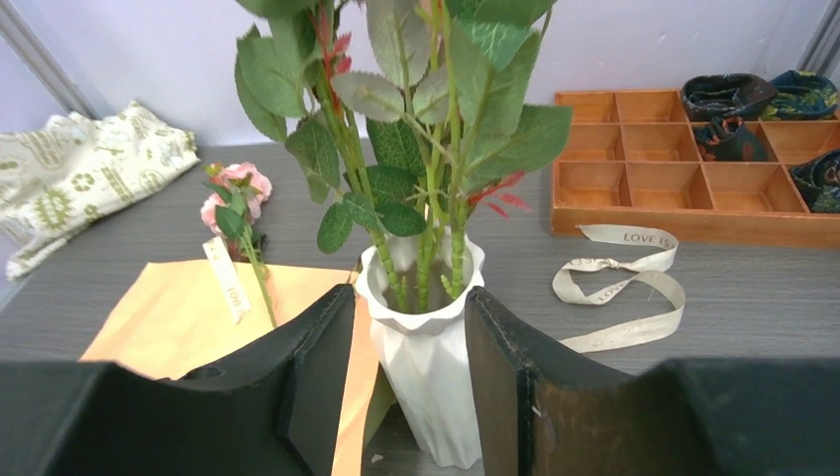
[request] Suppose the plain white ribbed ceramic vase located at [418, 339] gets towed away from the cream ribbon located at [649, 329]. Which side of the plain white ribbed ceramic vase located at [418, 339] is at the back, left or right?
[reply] right
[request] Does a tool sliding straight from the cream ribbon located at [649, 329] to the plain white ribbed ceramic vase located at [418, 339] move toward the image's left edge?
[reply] yes
